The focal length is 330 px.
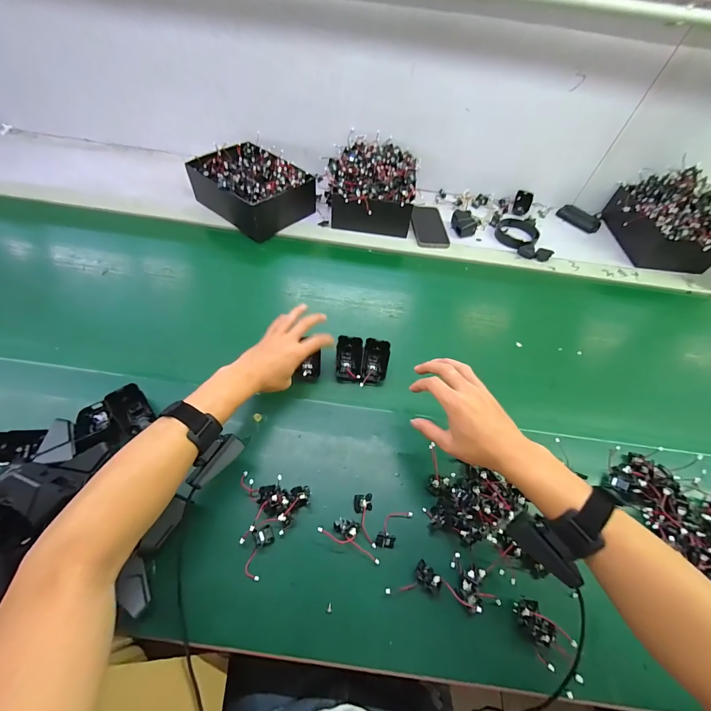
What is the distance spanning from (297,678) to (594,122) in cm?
118.6

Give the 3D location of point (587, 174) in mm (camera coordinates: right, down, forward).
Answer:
(594, -465, 834)

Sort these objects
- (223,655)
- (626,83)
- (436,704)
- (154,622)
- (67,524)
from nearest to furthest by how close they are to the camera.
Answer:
(67,524) < (154,622) < (223,655) < (436,704) < (626,83)

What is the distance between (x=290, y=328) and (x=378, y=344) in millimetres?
148

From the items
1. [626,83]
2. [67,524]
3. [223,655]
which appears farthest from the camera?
[626,83]

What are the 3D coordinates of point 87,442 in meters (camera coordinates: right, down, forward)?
(-0.354, 0.114, 0.429)

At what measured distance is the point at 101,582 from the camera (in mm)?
256

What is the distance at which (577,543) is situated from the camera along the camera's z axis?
29.1cm

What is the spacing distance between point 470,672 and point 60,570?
0.41 meters

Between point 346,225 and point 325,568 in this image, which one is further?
point 346,225

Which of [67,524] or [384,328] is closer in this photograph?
[67,524]

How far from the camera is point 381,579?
385 millimetres

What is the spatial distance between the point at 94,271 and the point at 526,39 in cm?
102.7

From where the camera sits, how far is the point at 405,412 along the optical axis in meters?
0.54

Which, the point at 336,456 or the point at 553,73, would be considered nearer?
the point at 336,456

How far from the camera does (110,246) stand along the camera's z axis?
3.155ft

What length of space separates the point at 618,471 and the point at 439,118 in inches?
34.16

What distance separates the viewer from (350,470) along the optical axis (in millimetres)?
456

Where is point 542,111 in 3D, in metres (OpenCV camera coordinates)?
(0.437, -0.570, 0.760)

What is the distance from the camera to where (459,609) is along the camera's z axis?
0.38m

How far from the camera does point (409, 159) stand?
796 millimetres

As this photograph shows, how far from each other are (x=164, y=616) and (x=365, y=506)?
0.25 meters

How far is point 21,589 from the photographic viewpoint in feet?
0.78
